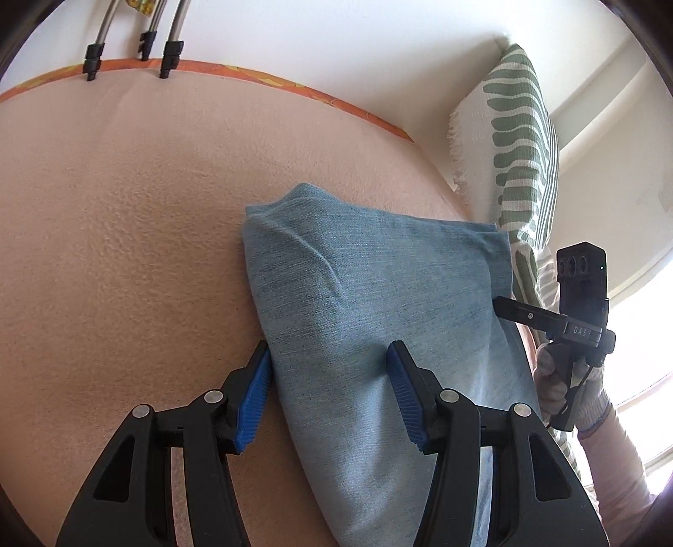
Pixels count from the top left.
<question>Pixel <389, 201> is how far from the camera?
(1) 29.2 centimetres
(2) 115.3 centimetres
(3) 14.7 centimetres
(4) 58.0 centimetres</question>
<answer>(1) 29.2 centimetres</answer>
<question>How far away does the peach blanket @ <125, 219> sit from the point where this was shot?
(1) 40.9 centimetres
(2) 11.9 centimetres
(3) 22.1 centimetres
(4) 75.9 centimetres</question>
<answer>(2) 11.9 centimetres</answer>
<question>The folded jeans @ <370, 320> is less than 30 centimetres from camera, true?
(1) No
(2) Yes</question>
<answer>(2) Yes</answer>
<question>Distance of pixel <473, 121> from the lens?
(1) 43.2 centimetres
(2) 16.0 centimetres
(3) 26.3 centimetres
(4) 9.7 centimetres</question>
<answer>(1) 43.2 centimetres</answer>
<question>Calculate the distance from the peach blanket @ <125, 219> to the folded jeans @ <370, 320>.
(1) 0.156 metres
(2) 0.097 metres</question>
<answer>(1) 0.156 metres</answer>
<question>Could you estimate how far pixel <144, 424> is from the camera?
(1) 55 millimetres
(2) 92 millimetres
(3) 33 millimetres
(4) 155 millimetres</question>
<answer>(1) 55 millimetres</answer>
